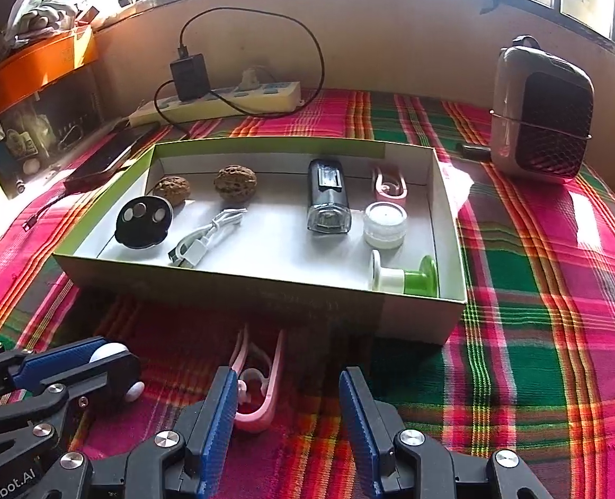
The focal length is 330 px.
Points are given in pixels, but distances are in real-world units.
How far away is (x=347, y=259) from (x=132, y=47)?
0.568 meters

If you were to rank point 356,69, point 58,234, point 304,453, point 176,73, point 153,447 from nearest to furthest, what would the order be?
point 153,447, point 304,453, point 58,234, point 176,73, point 356,69

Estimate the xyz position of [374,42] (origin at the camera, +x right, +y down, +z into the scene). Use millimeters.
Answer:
(105, -320, 420)

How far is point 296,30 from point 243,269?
16.74 inches

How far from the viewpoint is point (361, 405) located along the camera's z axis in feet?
0.293

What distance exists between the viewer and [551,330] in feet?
0.487

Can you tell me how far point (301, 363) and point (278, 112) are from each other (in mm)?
349

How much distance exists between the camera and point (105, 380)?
11.0 cm

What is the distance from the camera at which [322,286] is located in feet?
0.442

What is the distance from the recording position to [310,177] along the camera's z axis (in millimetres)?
227

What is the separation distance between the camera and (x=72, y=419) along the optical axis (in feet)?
0.285

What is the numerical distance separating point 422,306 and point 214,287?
0.313 feet

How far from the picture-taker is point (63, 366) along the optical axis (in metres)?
0.117

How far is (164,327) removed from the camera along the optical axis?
16.4cm

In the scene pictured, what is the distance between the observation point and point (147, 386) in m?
0.138

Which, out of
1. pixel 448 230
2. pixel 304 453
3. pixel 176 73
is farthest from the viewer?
pixel 176 73

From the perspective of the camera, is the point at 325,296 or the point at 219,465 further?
the point at 325,296

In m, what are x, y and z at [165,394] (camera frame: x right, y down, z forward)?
(-0.069, 0.069, 0.135)

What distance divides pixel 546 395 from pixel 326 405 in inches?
4.60

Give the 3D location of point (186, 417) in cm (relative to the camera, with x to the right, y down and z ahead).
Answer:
(-3.5, 4.8, 8.1)

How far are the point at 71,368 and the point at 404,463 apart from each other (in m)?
0.151

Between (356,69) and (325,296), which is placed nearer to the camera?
(325,296)

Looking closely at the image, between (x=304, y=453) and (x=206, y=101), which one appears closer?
(x=304, y=453)
